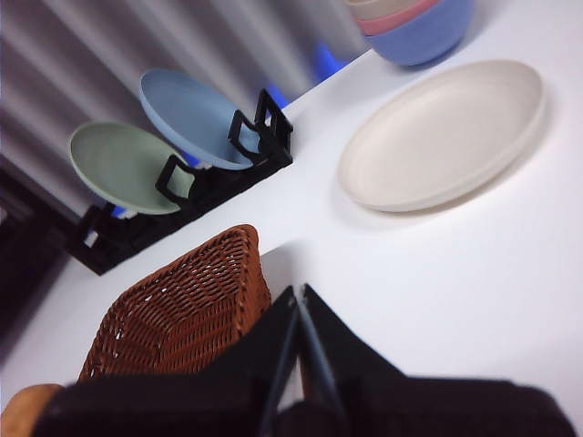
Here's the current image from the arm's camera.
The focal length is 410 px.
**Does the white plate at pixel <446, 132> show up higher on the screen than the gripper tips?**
yes

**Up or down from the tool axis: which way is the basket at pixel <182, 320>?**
down

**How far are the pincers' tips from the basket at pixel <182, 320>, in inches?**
13.5

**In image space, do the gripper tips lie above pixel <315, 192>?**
no

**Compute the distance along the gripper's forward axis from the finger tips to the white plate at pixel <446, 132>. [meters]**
0.298

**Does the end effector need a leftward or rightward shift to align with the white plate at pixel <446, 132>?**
right

